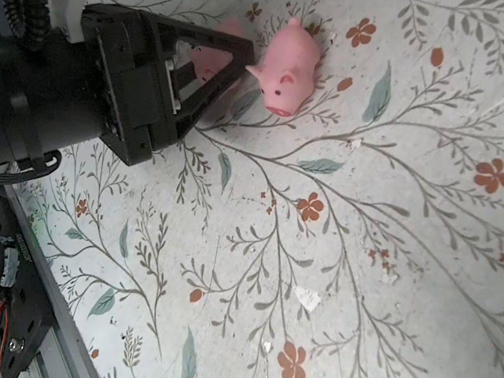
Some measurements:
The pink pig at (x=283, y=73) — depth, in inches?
8.5
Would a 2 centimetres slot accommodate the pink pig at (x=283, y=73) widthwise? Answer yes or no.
No.
